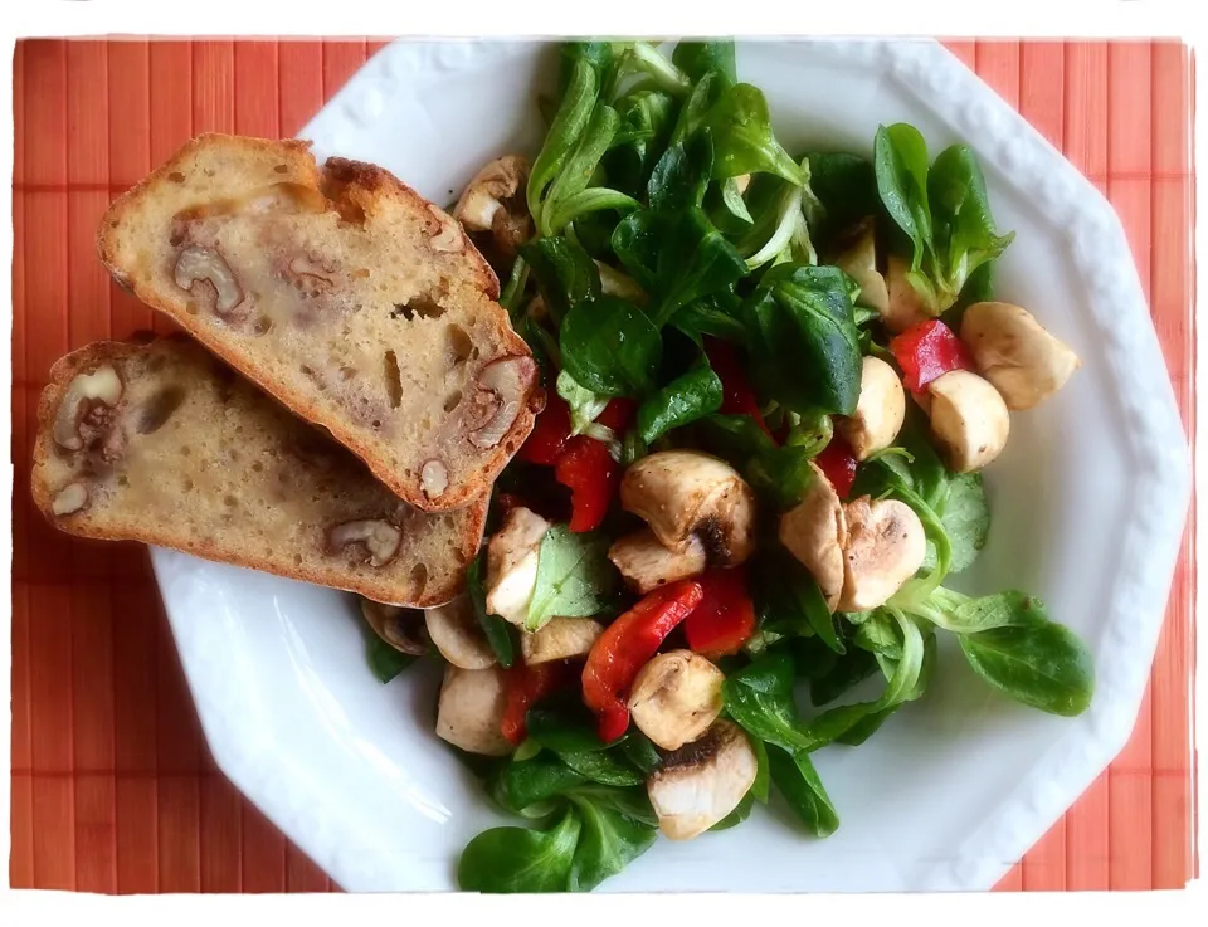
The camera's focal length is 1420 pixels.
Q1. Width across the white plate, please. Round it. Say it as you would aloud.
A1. twenty-five centimetres

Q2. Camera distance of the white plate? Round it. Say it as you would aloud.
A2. thirty-five centimetres

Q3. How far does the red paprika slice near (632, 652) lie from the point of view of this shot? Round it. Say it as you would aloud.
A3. thirty-three centimetres

